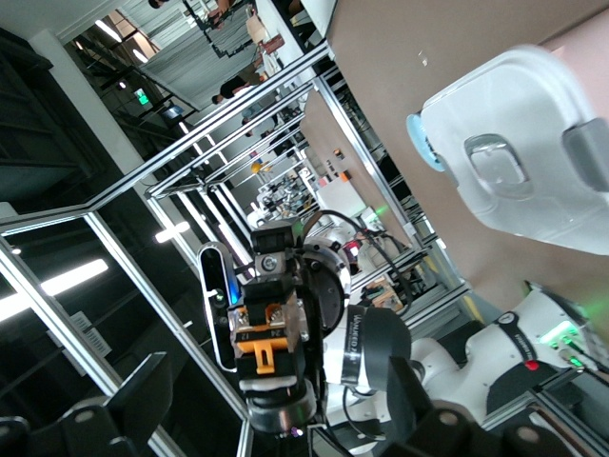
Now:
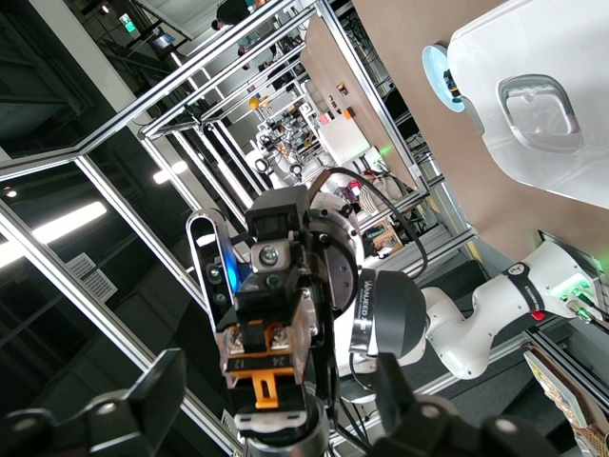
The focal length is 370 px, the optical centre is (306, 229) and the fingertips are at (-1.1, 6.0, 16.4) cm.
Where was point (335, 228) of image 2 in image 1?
[326, 260]
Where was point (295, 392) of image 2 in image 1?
[288, 360]
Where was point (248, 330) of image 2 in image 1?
[253, 308]
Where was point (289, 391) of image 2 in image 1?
[283, 359]
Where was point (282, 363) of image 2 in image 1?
[278, 334]
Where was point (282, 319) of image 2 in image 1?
[278, 301]
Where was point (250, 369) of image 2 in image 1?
[253, 340]
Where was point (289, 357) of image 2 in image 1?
[284, 330]
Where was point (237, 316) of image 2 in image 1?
[244, 302]
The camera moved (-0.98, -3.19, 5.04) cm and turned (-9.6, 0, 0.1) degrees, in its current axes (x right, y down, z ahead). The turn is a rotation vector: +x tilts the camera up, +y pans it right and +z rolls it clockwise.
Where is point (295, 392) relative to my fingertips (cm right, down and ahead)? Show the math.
In image 1: (288, 360)
Lens distortion: small
Without the rotation = (288, 360) rotated by (9.6, 0, -0.1) degrees = (289, 294)
Parallax in y = 294 - 392 = -98 px
Pixels from centre = 294 - 229 = 65 px
Depth = (focal length * move down - pixels from centre * move ahead) / parallax = (370 * (-3.19) - 65 * 5.04) / (-98) = (-1180.3 - 327.6) / (-98) = -1507.9 / (-98) = 15.4 cm
Right of the camera = (x - centre x) * depth / focal length = (295 - 306) * 15.4 / 370 = -0.5 cm
Down from the camera = (y - centre y) * depth / focal length = (392 - 229) * 15.4 / 370 = 6.8 cm
From the fingertips = (right, down, depth) - fingertips = (-0.5, 6.8, 15.4) - (-1.1, 6.0, 16.4) = (0.6, 0.8, -1.0) cm
Is that point where the fingertips would close? yes
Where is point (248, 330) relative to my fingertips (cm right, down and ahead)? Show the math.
In image 1: (253, 308)
Lens distortion: small
Without the rotation = (253, 308) rotated by (9.6, 0, -0.1) degrees = (254, 245)
Parallax in y = 245 - 330 = -85 px
Pixels from centre = 245 - 229 = 16 px
Depth = (focal length * move down - pixels from centre * move ahead) / parallax = (370 * (-3.19) - 16 * 5.04) / (-85) = (-1180.3 - 80.64) / (-85) = -1260.94 / (-85) = 14.8 cm
Right of the camera = (x - centre x) * depth / focal length = (248 - 306) * 14.8 / 370 = -2.3 cm
Down from the camera = (y - centre y) * depth / focal length = (330 - 229) * 14.8 / 370 = 4.0 cm
From the fingertips = (right, down, depth) - fingertips = (-2.3, 4.0, 14.8) - (-1.1, 6.0, 16.4) = (-1.2, -2.0, -1.6) cm
Is that point where the fingertips would close? no
